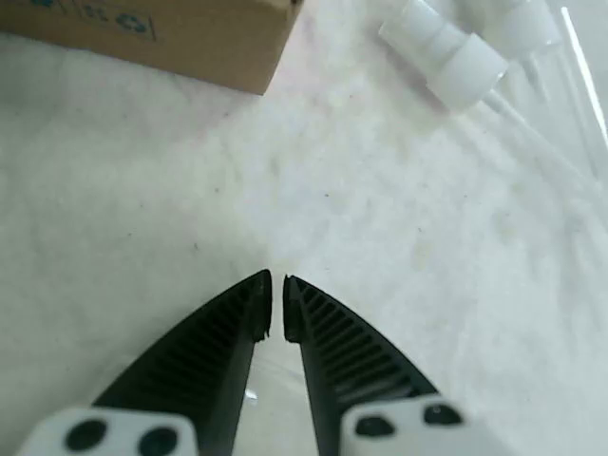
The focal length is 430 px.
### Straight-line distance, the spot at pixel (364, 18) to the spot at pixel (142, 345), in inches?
5.9 inches.

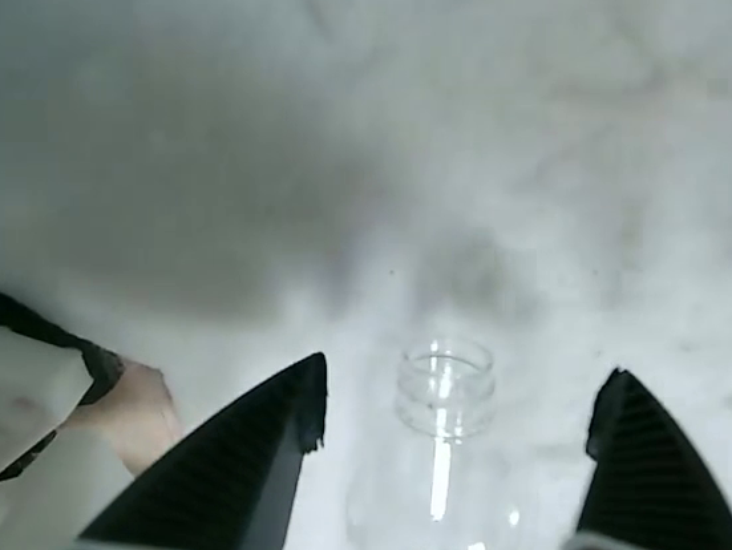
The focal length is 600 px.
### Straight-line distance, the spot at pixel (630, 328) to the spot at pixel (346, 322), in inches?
2.9 inches.

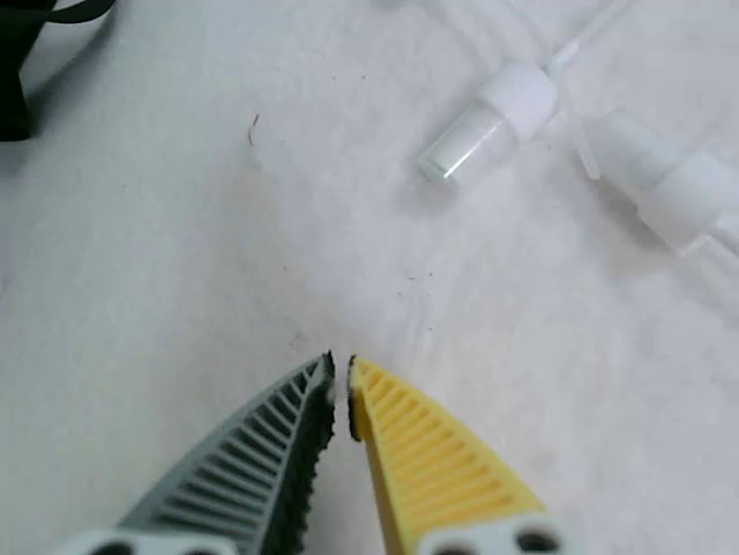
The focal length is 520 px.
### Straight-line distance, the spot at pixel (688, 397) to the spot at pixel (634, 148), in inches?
2.8 inches.

